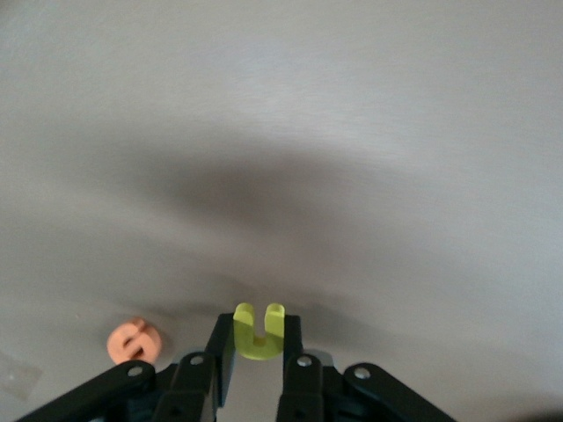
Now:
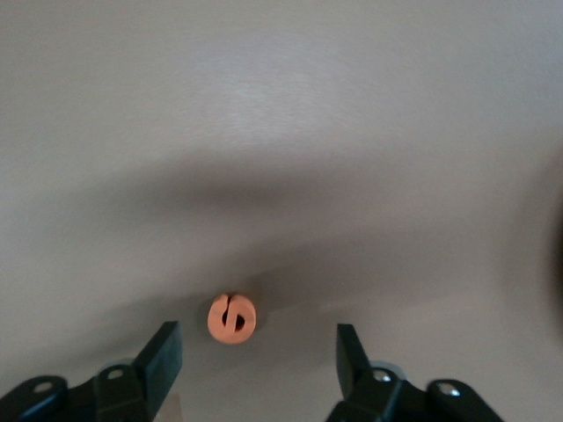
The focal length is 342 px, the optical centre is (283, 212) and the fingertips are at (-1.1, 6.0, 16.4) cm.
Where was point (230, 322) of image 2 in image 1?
[130, 349]
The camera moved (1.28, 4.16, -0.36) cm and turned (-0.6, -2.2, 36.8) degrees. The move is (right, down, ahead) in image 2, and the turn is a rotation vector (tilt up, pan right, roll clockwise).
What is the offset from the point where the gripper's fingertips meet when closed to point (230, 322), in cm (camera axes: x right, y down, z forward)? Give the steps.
In image 1: (130, 349)
Lens distortion: small
With the camera's turn undone = (130, 349) rotated by (0.6, 2.2, -36.8) degrees = (254, 403)
Shift in y = 403 - 322 = 81 px
Pixels from centre = 403 - 212 = 191 px
Depth = (focal length * move down - pixels from centre * move ahead) / shift = (342 * 4.16 - 191 * (-0.36)) / 81 = (1422.72 - (-68.76)) / 81 = 1491.48 / 81 = 18.4 cm
Right of the camera = (x - centre x) * depth / focal length = (230 - 283) * 18.4 / 342 = -2.9 cm
Down from the camera = (y - centre y) * depth / focal length = (322 - 212) * 18.4 / 342 = 5.9 cm
Offset = (right, down, depth) - fingertips = (-2.9, 5.9, 18.4) - (-1.1, 6.0, 16.4) = (-1.8, -0.1, 2.0) cm
Between the fingers? no
